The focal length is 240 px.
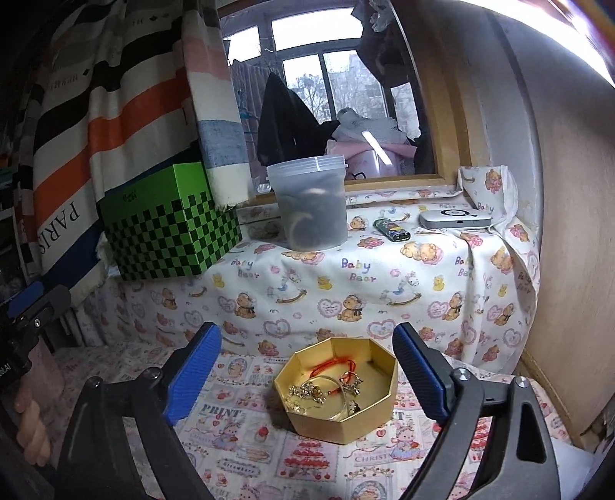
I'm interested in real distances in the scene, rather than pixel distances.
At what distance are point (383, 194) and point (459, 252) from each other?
0.149 m

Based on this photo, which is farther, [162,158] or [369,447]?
[162,158]

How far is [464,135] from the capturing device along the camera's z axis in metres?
0.282

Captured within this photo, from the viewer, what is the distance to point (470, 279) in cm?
22.8

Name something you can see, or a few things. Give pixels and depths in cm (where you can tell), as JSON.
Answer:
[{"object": "green checkered box", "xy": [168, 227], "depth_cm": 24.2}, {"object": "gold octagonal box", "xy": [378, 401], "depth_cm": 16.6}, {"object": "lighter", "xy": [392, 229], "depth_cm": 26.9}, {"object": "red cord bracelet", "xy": [330, 367]}, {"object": "lidded translucent tub", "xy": [311, 204], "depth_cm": 25.4}]

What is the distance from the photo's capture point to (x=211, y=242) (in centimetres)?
28.7

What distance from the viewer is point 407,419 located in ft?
0.580

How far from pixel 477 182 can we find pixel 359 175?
21.4 cm

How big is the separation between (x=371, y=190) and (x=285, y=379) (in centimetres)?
29.8

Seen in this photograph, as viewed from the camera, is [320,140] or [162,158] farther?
[320,140]

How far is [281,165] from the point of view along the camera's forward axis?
24.2 centimetres

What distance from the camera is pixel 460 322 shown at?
0.254 metres

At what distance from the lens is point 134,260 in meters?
0.270

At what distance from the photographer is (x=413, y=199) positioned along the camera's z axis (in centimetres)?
32.4

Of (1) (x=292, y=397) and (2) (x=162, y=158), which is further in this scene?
(2) (x=162, y=158)

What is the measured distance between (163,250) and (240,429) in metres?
0.228

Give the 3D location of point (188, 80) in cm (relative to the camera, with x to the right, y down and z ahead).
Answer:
(-14.9, -22.4, 20.3)

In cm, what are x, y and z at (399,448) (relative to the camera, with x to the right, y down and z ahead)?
(8.1, 16.7, 14.7)
